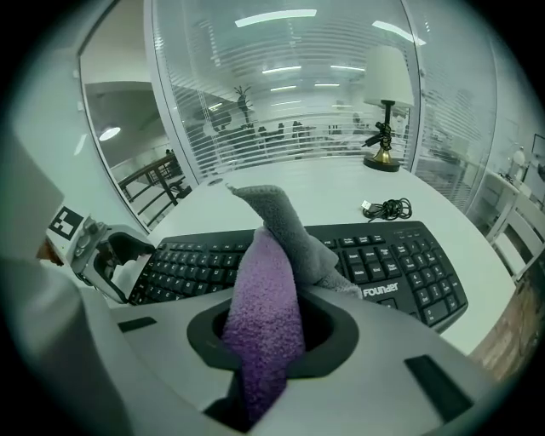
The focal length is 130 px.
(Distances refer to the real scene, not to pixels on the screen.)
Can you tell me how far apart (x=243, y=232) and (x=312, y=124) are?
488 mm

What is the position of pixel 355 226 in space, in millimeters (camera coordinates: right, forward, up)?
(105, 150, -10)

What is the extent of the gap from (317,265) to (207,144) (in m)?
0.630

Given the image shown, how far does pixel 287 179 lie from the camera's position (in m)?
0.361

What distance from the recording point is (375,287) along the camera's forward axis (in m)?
0.092

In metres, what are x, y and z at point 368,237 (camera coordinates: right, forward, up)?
(0.112, 0.133, -0.022)

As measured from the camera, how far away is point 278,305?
6.4 cm

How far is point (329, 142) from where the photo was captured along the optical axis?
1.471 ft

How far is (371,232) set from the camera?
13.8 centimetres

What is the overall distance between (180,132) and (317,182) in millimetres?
627

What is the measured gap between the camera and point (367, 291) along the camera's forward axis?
9.2cm

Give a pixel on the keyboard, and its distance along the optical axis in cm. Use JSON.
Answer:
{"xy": [383, 255], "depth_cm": 11.1}

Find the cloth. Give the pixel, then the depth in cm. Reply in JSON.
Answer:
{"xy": [272, 255], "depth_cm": 8.8}

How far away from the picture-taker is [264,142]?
475mm

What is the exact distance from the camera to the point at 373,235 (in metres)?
0.134

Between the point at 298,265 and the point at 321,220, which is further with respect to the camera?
the point at 321,220

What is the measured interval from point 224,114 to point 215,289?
593mm

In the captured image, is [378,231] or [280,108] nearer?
[378,231]

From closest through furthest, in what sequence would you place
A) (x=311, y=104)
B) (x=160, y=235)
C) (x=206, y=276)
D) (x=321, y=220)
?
1. (x=206, y=276)
2. (x=321, y=220)
3. (x=160, y=235)
4. (x=311, y=104)
